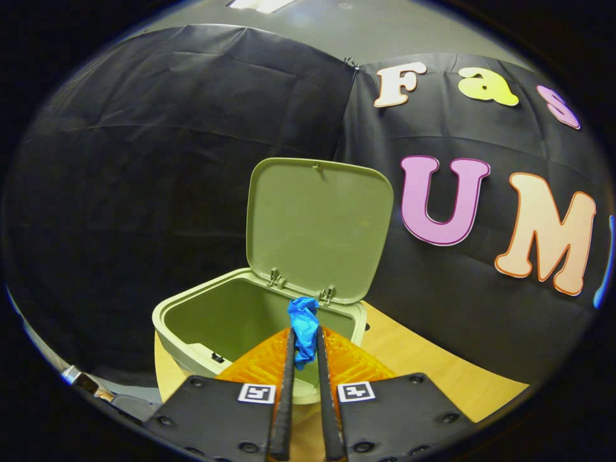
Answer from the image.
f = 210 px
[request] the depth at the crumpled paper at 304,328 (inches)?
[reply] 4.8 inches
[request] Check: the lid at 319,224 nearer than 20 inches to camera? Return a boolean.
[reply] true
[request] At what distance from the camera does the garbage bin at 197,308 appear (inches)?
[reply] 8.3 inches
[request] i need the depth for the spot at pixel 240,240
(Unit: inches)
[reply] 28.7 inches
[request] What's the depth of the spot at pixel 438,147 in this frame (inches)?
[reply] 19.3 inches
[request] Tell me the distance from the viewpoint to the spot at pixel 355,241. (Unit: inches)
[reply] 9.3 inches
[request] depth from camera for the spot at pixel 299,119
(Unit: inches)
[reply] 28.8 inches
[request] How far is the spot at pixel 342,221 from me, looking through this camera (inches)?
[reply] 9.2 inches
